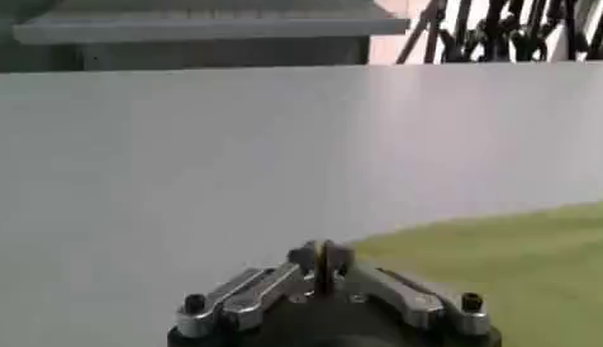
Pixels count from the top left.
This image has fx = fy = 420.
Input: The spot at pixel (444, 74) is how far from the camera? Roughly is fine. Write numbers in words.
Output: Four hundred eighteen millimetres
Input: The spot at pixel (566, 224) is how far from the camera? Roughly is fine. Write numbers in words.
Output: Two hundred thirty millimetres
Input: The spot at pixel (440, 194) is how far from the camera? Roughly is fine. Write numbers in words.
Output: Two hundred fifty-six millimetres
